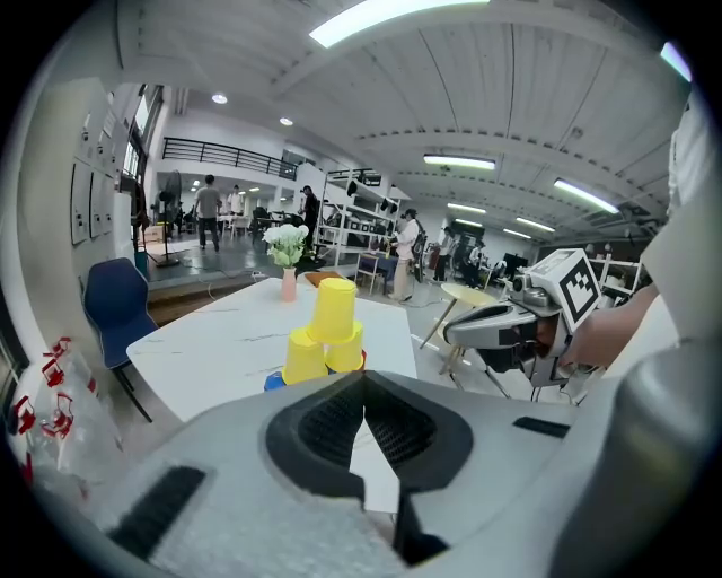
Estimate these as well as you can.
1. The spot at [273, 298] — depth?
0.63 metres
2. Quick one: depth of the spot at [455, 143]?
2.11 metres
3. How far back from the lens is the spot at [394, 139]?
2.53 metres
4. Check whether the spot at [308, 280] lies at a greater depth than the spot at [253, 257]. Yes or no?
no
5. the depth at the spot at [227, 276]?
2.03 metres
